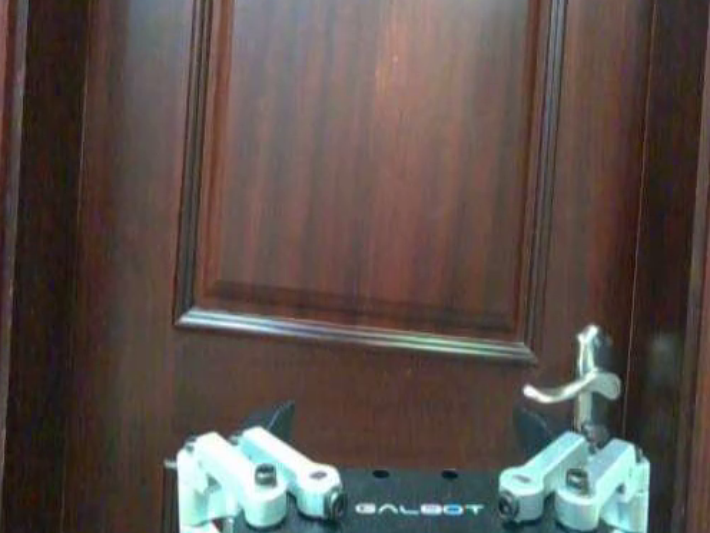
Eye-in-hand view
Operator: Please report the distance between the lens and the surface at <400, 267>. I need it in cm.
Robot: Roughly 55.2 centimeters.
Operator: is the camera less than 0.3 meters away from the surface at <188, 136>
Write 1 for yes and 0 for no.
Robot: 0
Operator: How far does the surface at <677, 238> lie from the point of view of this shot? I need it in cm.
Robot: The depth is 48.4 centimeters.
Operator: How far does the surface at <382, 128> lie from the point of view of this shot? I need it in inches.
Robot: About 21.6 inches.
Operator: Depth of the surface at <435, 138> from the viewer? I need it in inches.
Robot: Somewhere near 21.6 inches.
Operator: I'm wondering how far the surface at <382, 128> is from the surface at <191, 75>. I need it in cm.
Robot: Approximately 22.8 centimeters.
